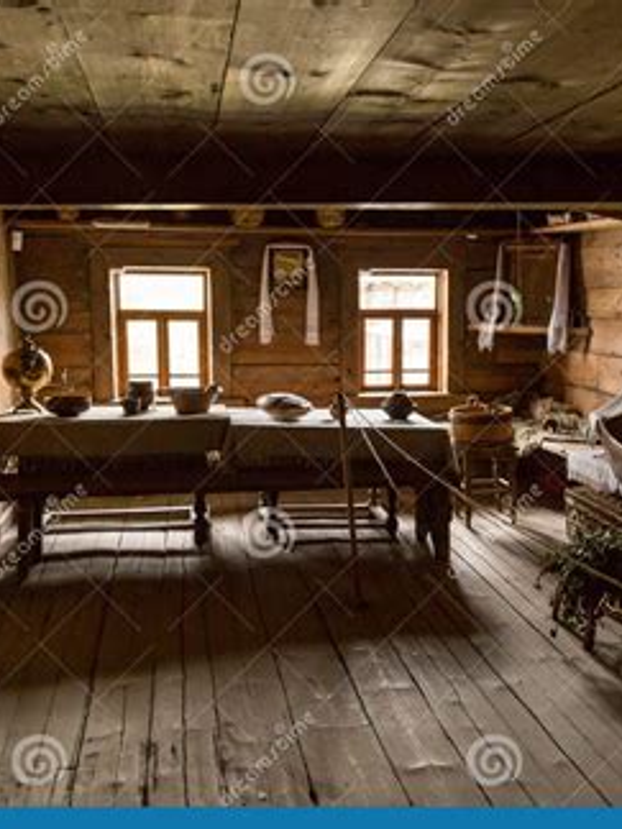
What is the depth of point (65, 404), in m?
6.273
